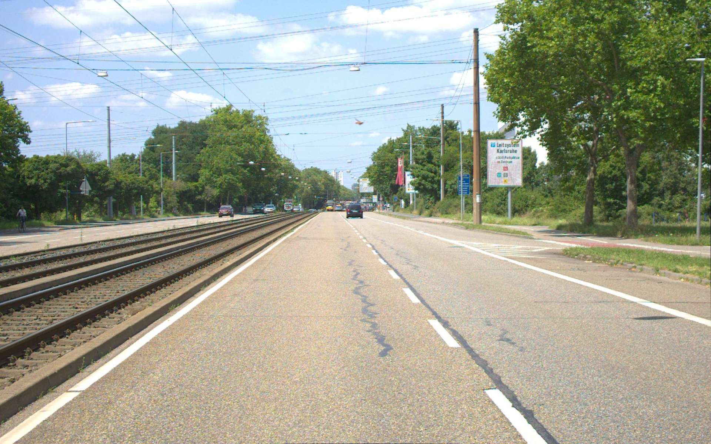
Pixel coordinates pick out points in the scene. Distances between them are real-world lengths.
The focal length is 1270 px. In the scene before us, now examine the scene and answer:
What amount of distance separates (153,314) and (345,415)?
8805 millimetres

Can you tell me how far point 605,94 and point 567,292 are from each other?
36199mm

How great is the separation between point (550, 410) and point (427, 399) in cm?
98

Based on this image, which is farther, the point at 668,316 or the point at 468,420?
the point at 668,316

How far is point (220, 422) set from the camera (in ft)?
28.5

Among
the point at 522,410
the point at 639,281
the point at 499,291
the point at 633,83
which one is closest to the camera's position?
the point at 522,410

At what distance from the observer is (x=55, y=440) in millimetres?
7957

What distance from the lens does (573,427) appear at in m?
8.68

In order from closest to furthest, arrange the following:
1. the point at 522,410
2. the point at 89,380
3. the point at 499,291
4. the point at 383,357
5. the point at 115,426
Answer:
the point at 115,426 < the point at 522,410 < the point at 89,380 < the point at 383,357 < the point at 499,291

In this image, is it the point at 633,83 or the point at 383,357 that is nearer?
the point at 383,357

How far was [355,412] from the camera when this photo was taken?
9.18 m

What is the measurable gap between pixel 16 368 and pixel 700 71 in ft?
146

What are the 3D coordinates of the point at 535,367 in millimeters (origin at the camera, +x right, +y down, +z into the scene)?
(1717, 1403, 11963)

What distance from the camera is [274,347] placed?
1311 centimetres

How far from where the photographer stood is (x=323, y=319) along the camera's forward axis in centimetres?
1645

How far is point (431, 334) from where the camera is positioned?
14691 millimetres

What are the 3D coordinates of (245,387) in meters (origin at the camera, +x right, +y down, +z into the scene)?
(-0.89, 1.39, 10.45)

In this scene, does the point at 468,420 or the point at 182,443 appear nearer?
the point at 182,443

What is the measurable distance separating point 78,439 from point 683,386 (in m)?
5.20

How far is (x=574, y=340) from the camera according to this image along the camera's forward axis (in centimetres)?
1432

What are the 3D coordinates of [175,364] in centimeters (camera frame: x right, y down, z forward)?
(-165, 135, 1175)

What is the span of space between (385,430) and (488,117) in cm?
6914

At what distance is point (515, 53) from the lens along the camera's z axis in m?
53.3
